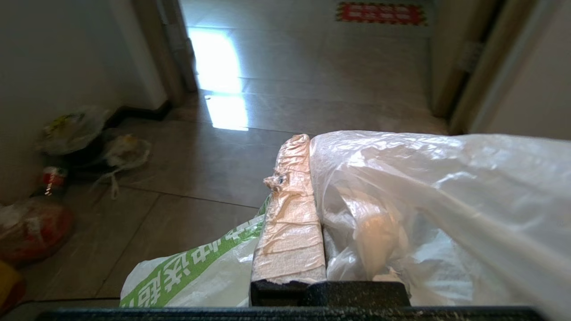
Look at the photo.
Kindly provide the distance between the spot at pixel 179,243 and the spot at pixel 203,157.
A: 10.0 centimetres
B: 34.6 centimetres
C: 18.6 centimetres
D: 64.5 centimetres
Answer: B
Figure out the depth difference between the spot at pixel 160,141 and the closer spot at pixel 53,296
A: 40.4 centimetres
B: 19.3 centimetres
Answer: A
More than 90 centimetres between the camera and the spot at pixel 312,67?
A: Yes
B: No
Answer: A
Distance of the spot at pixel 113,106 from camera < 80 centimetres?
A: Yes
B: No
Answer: B
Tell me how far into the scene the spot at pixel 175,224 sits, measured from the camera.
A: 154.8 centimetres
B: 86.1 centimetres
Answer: B
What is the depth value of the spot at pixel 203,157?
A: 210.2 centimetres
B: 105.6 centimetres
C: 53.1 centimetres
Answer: B
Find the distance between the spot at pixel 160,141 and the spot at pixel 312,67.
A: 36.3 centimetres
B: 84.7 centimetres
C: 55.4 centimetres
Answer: B
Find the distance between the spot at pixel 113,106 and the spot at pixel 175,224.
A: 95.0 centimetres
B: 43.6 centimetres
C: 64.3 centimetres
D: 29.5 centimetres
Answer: C
